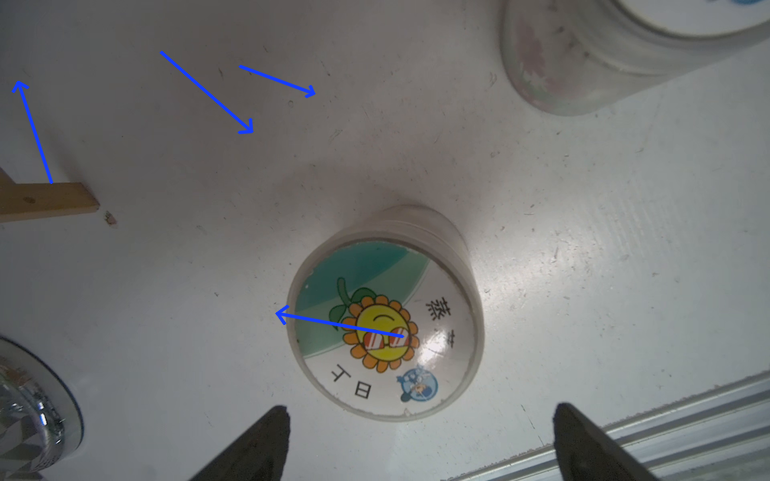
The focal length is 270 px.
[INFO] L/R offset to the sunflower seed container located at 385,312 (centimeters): left: 1
